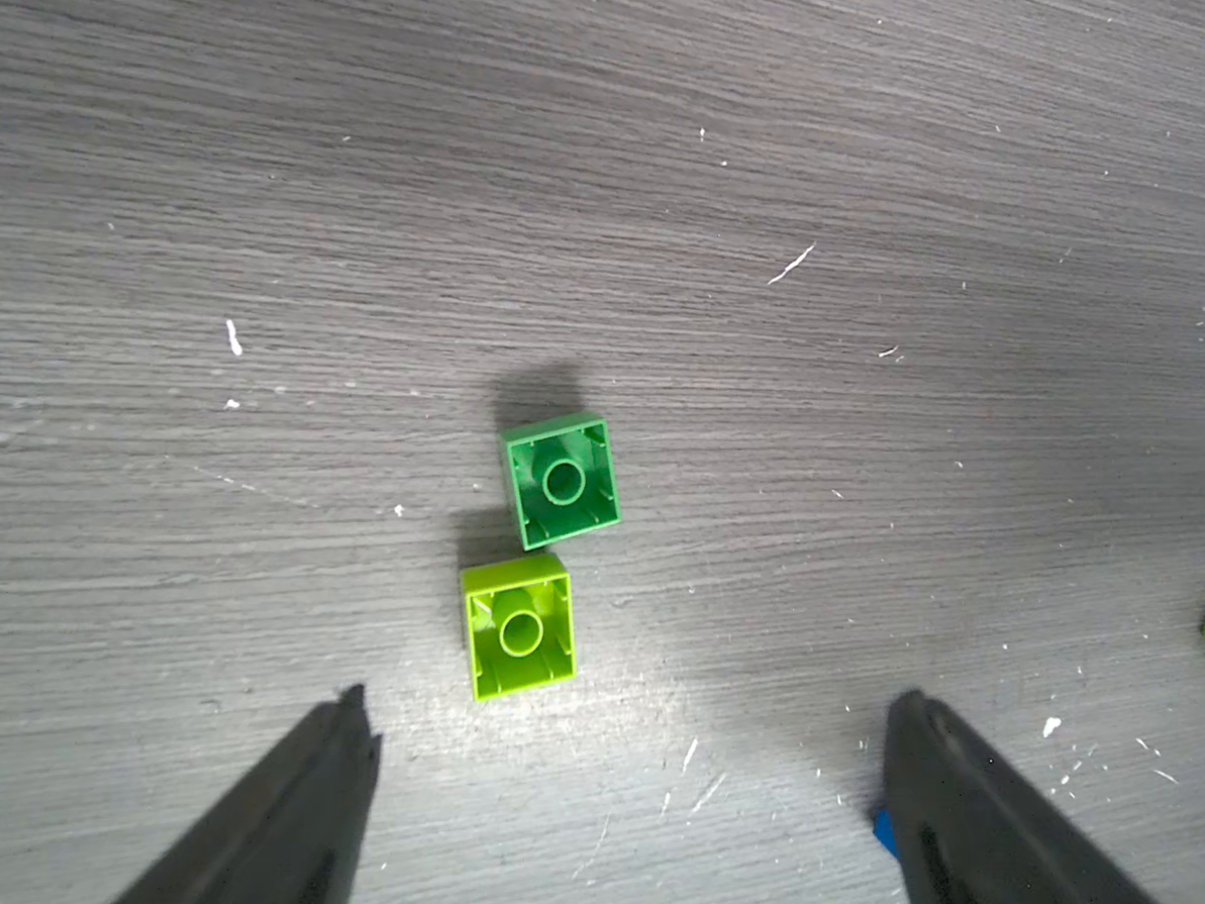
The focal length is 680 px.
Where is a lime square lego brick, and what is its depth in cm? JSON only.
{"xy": [520, 591], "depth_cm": 21.5}
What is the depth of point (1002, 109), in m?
0.28
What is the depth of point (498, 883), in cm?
22.9
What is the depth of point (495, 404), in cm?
22.0
